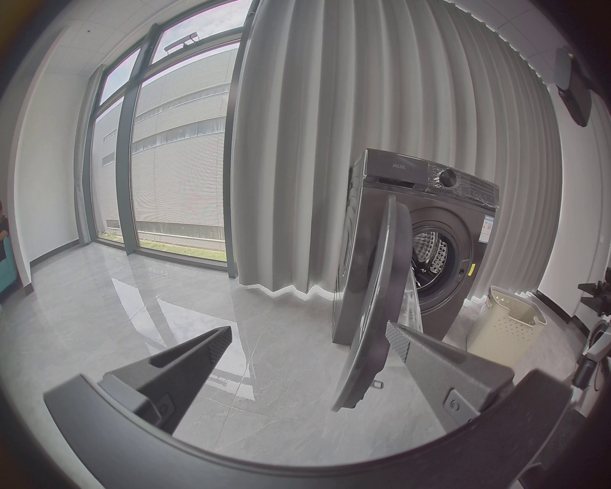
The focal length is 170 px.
Based on this photo, what's the distance between the door located at (376,306) and pixel (314,243)? Report lengths in cm. Tell me briefly.

About 85.0cm apart.

Is the distance from the camera to pixel (172,161) smaller than the distance from the camera to the door located at (376,306)?

nope

Is the gap between the camera and pixel (261,236) smaller than 160cm?

yep

What's the distance from my viewpoint to pixel (423,125)? Report lengths in cm. Tell me briefly.

About 69.5cm.

Need to know if pixel (241,281) is further from the camera than pixel (217,262).

nope

Measure how far pixel (241,281) and pixel (172,161) are from each other. Report lengths in cm. Tell me briefly.

That's roughly 123.8cm.

Tell me how far into the scene pixel (314,243) sits, measured from the camera. Report lengths in cm. Tell me briefly.

The camera is 99.3cm from pixel (314,243).

From where this photo was taken, how far away is pixel (157,285)? Report lengths in cm. Tell me briefly.

97.0cm.

